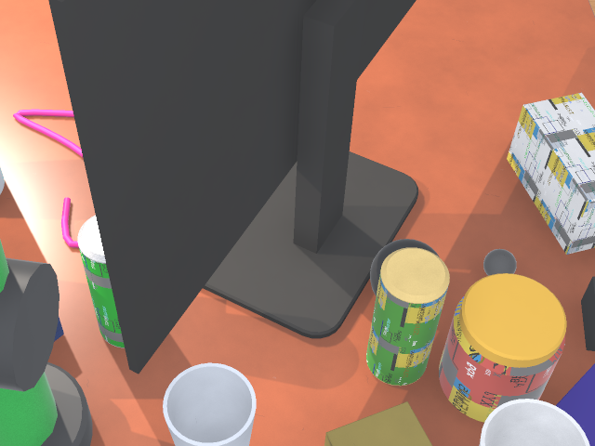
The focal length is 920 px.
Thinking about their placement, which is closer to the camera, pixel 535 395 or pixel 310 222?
pixel 535 395

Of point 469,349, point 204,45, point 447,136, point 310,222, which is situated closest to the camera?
point 204,45

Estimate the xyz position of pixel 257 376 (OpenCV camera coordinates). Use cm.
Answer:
(-3.4, 13.4, 79.7)

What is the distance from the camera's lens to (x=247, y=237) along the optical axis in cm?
88.1

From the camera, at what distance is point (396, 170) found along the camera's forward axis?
942mm

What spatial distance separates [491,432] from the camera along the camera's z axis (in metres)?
0.68

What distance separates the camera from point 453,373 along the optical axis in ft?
2.48

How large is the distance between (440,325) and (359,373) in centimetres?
9.1

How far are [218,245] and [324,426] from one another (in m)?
0.19

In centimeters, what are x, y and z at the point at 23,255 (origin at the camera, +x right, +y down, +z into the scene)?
(-26.2, 3.1, 87.1)

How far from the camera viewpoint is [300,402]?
78.2 centimetres

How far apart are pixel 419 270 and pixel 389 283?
2.7 centimetres

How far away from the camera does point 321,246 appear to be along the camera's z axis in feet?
2.87

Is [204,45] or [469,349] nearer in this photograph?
[204,45]

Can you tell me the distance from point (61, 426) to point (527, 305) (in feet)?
1.25

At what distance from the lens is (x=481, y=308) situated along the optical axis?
0.72 m

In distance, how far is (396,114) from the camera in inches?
39.67
